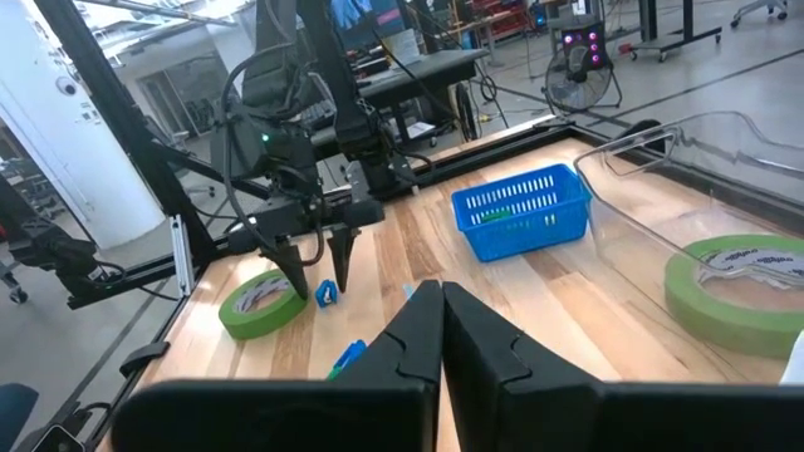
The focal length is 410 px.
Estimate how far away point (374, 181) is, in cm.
75.1
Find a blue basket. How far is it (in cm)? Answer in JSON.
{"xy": [515, 193], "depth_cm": 55.3}
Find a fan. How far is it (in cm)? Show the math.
Pixel: (579, 75)
Opposite edges: (546, 74), (612, 66)
Size in pixels = √((612 − 546)² + (74 − 66)²) = 66 px
Real size ≈ 54.2 cm
Depth = focal length × real size ÷ size in pixels = 410 × 54.2 ÷ 66 = 336.7 cm
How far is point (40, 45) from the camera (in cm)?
317.2
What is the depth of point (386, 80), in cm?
115.4
